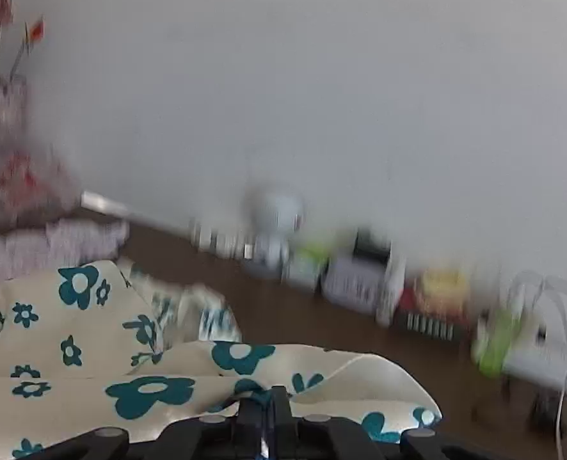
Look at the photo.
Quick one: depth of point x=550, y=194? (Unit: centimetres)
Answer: It's 65.2 centimetres away.
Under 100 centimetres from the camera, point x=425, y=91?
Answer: yep
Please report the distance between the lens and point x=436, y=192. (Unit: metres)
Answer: That's 0.719 metres.
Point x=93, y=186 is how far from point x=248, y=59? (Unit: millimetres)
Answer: roughly 420 millimetres
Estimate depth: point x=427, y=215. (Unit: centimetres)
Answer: About 73.2 centimetres.
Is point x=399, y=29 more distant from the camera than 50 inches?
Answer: nope
